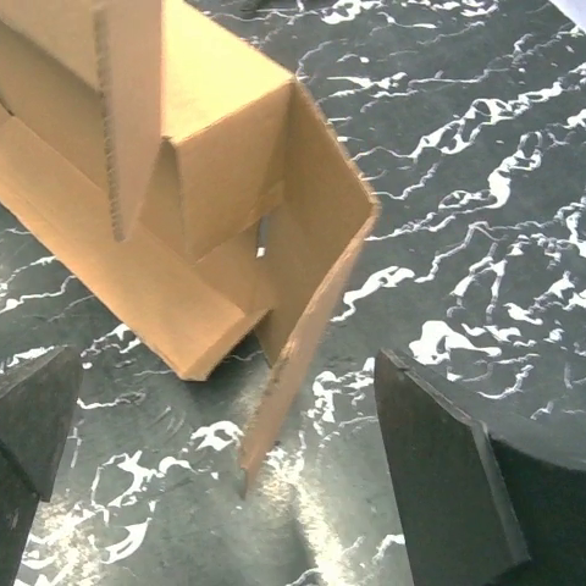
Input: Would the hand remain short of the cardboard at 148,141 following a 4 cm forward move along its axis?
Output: yep
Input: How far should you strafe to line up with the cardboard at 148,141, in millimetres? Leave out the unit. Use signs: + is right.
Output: -23
